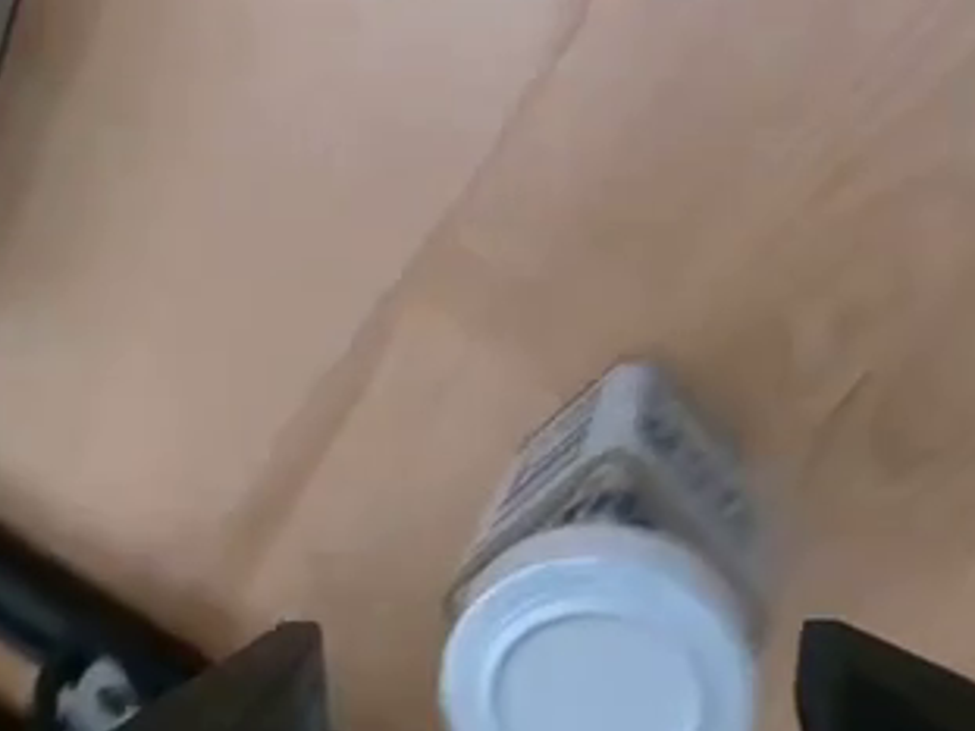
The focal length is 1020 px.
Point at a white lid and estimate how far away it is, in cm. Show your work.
Location: (600, 669)
Opposite edges: (443, 676), (753, 676)
Size in the image = 753 - 443 = 310 px
True size ≈ 4.5 cm
Distance from the camera = focal length × true size / size in the image = 1020 × 4.5 / 310 = 14.8 cm
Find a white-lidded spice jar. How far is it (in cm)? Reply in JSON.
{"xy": [609, 591], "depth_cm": 14.3}
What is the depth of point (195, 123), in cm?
23.3
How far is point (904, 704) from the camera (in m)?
0.083
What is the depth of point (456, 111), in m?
0.222
